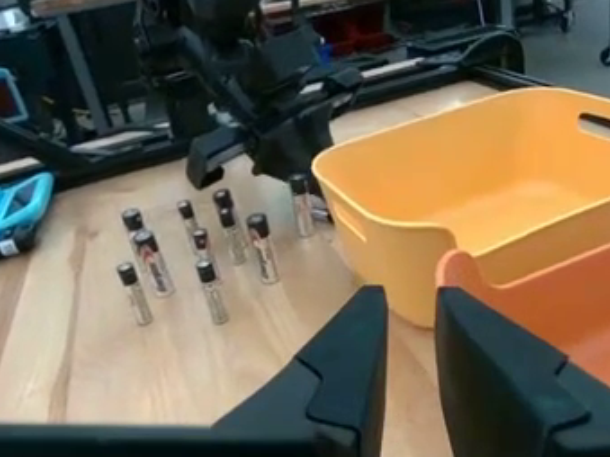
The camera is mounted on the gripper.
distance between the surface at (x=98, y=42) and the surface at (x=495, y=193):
265.2 centimeters
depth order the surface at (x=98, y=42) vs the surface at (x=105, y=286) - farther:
the surface at (x=98, y=42)
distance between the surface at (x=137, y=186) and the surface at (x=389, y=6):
306.9 centimeters
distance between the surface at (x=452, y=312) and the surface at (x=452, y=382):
1.1 centimeters
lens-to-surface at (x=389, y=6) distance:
335.2 centimeters
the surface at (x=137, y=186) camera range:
64.2 centimeters
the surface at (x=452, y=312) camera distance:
9.1 centimeters
